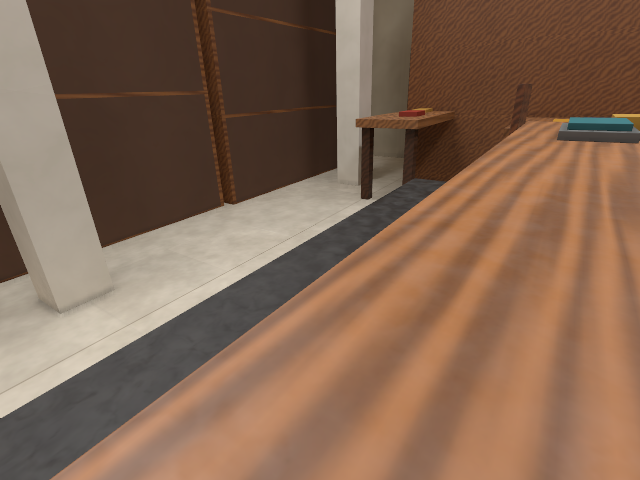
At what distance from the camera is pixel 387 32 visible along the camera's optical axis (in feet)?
15.272

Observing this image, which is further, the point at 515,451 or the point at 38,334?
the point at 38,334

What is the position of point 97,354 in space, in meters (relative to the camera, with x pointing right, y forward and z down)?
(-0.898, 1.402, 0.462)

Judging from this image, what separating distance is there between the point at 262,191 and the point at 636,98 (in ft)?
10.554

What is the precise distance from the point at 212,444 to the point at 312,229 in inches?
95.23

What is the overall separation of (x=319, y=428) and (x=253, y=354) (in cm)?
7.6

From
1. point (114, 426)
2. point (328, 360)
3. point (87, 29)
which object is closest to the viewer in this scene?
point (328, 360)

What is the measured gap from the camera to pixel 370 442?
0.181m

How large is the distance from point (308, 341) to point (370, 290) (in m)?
0.087

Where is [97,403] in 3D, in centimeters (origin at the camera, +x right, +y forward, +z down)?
(-27.7, 43.3, 20.4)

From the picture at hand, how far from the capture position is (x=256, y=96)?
3.199 metres

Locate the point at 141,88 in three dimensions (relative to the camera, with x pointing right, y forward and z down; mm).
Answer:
(-1234, 2401, -1047)

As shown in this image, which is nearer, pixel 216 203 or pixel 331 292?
pixel 331 292

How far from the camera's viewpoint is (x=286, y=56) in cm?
341.6

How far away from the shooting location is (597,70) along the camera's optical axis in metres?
2.783

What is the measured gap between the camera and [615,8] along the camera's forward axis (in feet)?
8.567

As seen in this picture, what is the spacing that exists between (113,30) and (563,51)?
338.2 centimetres

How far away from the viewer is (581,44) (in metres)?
2.784

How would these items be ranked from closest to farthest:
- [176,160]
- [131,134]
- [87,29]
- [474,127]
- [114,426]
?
[114,426] < [87,29] < [131,134] < [176,160] < [474,127]

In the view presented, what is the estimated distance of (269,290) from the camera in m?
0.667

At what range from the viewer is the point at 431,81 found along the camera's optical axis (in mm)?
3500

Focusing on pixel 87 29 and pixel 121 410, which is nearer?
pixel 121 410

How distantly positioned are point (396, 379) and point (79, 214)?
188.0cm
